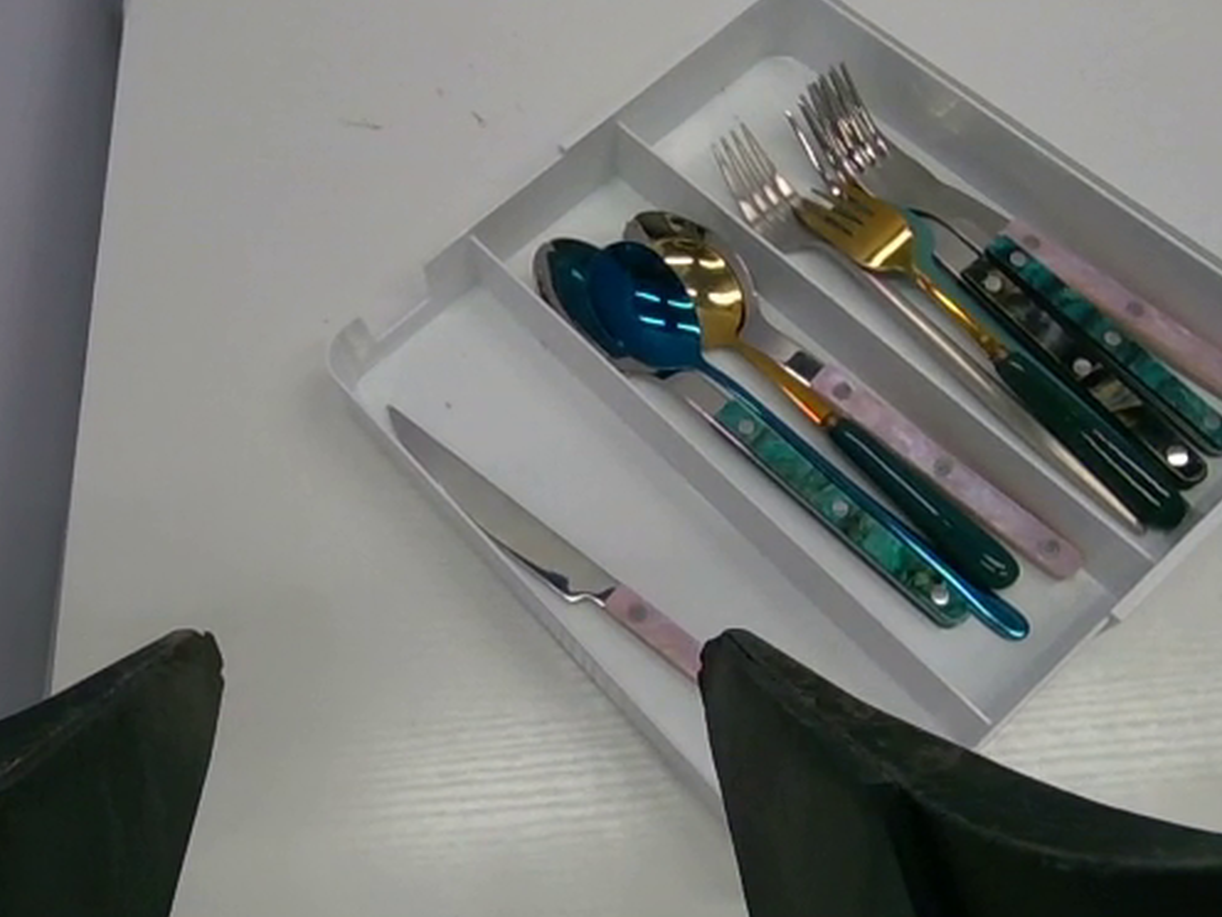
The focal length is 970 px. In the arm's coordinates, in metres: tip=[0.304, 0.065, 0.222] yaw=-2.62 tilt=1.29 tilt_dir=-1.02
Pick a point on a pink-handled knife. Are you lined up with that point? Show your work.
Pink-handled knife: pixel (496, 513)
Where the gripper would land, going straight down: (550, 805)
Error right in the image ≈ -0.017 m
Error up in the image ≈ 0.109 m
Image right, in the arm's axes = (cos(yaw), sin(yaw)) = (cos(-2.62), sin(-2.62)) = (-0.867, -0.498)
Image up, in the arm's axes = (-sin(yaw), cos(yaw)) = (0.498, -0.867)
Move = error right × image right + error up × image up = -0.017 × (-0.867, -0.498) + 0.109 × (0.498, -0.867) = (0.069, -0.086) m
Goal = tip + move = (0.304, 0.065) + (0.069, -0.086) = (0.373, -0.021) m
Length of the move = √(0.069² + (-0.086)²) = 0.110 m
Lined up (within 0.02 m)? 0.110 ≥ 0.02, so no
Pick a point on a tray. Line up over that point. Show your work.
Tray: pixel (599, 452)
Where the gripper would land, going straight down: (550, 805)
Error right in the image ≈ 0.024 m
Error up in the image ≈ 0.133 m
Image right, in the arm's axes = (cos(yaw), sin(yaw)) = (cos(-2.62), sin(-2.62)) = (-0.867, -0.498)
Image up, in the arm's axes = (-sin(yaw), cos(yaw)) = (0.498, -0.867)
Move = error right × image right + error up × image up = 0.024 × (-0.867, -0.498) + 0.133 × (0.498, -0.867) = (0.045, -0.127) m
Goal = tip + move = (0.304, 0.065) + (0.045, -0.127) = (0.349, -0.062) m
Length of the move = √(0.045² + (-0.127)²) = 0.135 m
Already lined up (within 0.02 m)? 0.135 ≥ 0.02, so no
